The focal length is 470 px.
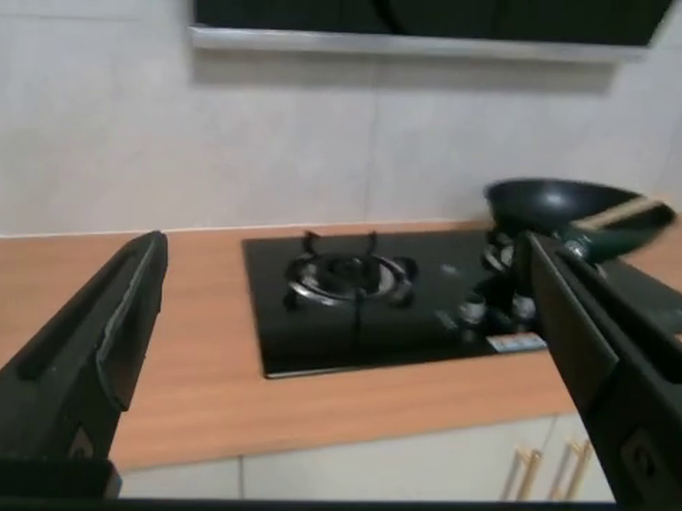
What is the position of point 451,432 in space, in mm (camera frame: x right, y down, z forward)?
(126, 205, 544)

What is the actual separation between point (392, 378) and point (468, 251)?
1.248 feet

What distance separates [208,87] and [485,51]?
21.24 inches

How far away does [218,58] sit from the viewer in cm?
83.0

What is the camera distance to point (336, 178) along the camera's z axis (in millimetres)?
1018

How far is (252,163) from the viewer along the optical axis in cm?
94.8

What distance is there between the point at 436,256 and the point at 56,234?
2.382 feet

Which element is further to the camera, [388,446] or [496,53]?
[496,53]

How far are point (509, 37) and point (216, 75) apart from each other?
1.868 ft

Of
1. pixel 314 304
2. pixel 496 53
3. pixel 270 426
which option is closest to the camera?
pixel 270 426

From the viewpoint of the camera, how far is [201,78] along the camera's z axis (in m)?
0.839

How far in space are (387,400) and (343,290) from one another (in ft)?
0.715

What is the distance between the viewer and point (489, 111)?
3.410ft

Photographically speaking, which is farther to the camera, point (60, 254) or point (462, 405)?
point (60, 254)

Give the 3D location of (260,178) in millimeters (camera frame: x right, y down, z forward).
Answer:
(-171, -163, 969)

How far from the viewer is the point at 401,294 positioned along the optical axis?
730mm

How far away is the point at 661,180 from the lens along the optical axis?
1298 millimetres

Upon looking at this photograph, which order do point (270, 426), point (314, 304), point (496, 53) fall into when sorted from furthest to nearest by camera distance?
point (496, 53) > point (314, 304) > point (270, 426)

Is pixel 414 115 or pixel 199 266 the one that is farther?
pixel 414 115

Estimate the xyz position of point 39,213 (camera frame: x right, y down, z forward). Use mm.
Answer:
(-597, -83, 873)

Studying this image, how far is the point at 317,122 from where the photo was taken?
0.944 meters

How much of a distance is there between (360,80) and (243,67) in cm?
23.1

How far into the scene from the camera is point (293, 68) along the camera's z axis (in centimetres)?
87.6
